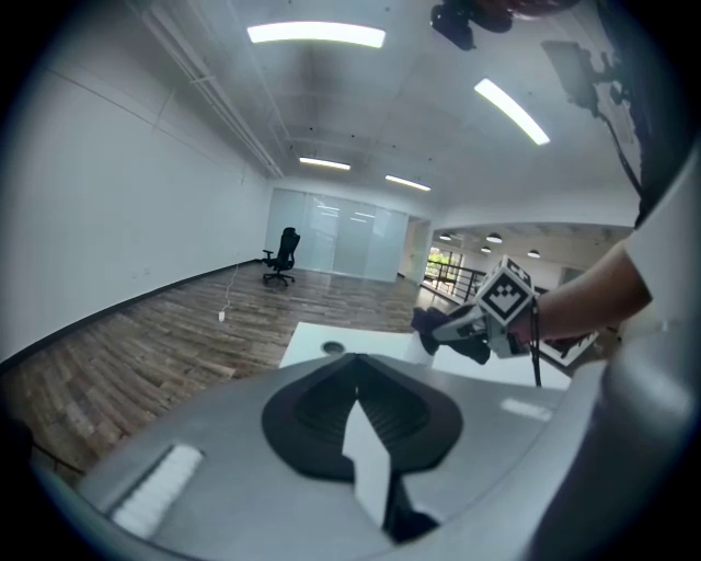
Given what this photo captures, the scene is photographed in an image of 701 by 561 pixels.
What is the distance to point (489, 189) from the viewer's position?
3009mm

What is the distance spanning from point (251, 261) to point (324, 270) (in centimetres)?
204.2

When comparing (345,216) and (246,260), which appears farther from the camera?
(345,216)

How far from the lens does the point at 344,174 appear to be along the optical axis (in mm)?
4324

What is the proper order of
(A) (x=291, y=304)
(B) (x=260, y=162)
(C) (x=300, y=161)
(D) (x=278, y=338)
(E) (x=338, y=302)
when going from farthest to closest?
(C) (x=300, y=161)
(B) (x=260, y=162)
(E) (x=338, y=302)
(A) (x=291, y=304)
(D) (x=278, y=338)

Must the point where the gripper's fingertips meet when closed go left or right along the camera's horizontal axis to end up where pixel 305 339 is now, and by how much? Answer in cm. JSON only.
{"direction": "left", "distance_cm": 13.3}

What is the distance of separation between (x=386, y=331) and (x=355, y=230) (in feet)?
10.884

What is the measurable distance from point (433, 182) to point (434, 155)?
51.89 inches

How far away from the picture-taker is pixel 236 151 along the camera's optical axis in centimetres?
245.3

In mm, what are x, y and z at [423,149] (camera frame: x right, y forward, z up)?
(1674, 3150, 2912)

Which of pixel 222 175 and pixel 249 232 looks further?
pixel 249 232

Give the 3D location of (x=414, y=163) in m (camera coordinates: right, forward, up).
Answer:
(1.607, 3.619, 2.821)

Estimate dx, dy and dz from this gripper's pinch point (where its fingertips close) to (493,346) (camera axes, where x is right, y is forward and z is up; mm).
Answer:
(230, 106, -67)

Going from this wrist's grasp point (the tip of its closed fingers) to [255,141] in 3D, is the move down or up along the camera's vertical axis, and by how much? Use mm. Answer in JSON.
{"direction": "up", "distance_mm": 2430}

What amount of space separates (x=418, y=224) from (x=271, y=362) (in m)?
5.621

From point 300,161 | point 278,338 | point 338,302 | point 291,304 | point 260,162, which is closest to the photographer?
point 278,338

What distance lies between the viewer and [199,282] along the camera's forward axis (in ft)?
7.285

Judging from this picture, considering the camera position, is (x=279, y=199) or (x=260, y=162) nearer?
(x=260, y=162)

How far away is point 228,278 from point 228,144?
99.94 inches

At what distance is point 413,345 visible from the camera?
1.125ft

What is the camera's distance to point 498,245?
4.348 metres

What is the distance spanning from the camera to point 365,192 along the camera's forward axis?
4481 millimetres

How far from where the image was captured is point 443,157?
3.174 m

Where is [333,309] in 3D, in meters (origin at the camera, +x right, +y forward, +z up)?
(-0.260, 2.413, -0.513)

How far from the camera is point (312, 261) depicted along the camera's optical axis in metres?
4.666

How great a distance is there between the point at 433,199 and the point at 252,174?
507.0cm

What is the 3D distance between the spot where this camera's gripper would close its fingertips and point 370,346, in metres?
0.373
